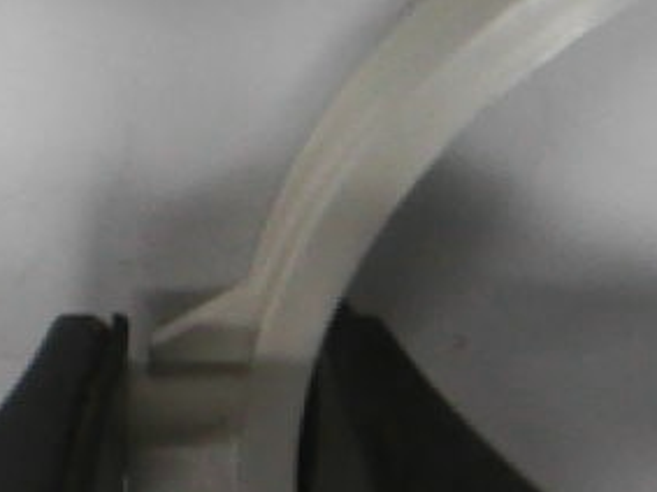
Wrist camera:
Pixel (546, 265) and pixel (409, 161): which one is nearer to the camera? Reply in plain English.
Going with pixel (409, 161).
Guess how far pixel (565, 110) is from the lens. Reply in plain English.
The depth is 5.0 inches.
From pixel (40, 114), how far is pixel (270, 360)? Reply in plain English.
It's about 1.4 inches.
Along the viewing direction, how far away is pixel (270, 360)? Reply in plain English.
Somewhere near 4.6 inches.
